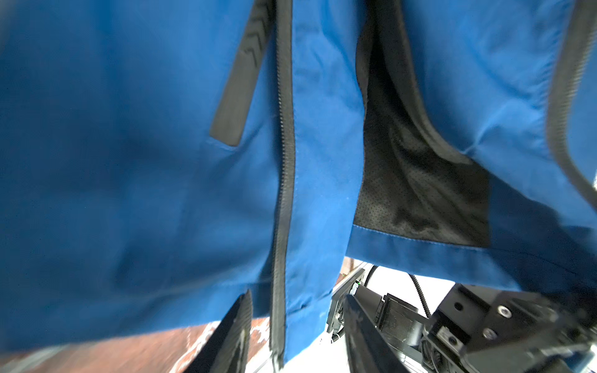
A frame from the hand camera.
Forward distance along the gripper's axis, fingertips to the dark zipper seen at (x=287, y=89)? 46 mm.
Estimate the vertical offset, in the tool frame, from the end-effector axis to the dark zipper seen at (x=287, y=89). Up 81 mm.
